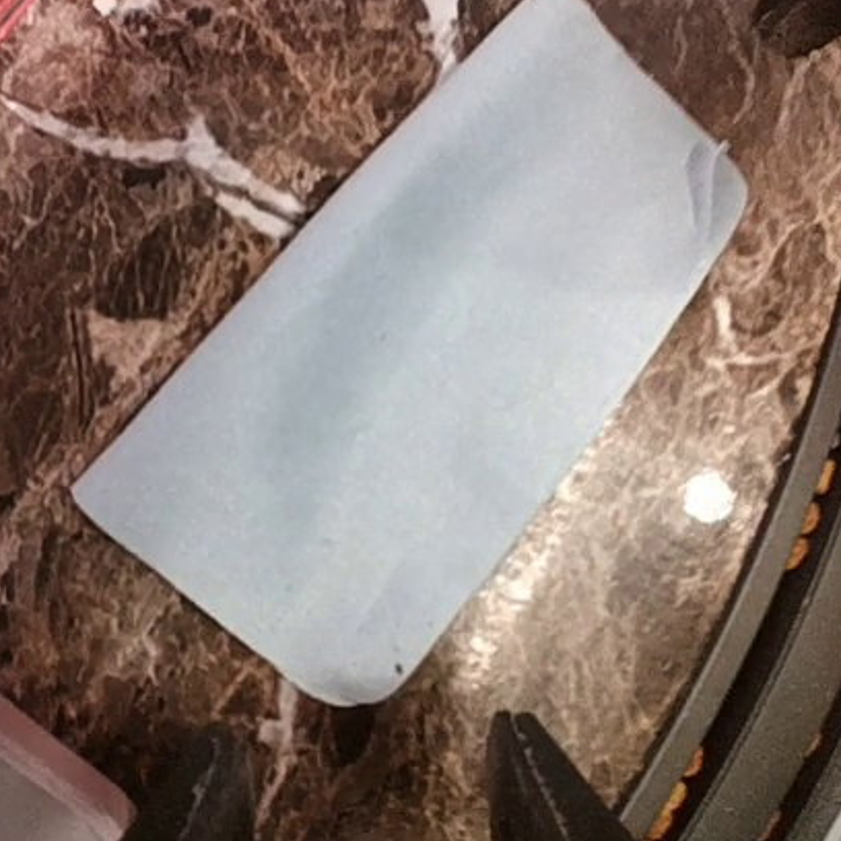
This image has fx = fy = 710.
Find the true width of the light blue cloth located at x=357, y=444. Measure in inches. 2.6 in
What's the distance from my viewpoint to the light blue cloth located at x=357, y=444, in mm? 122 mm
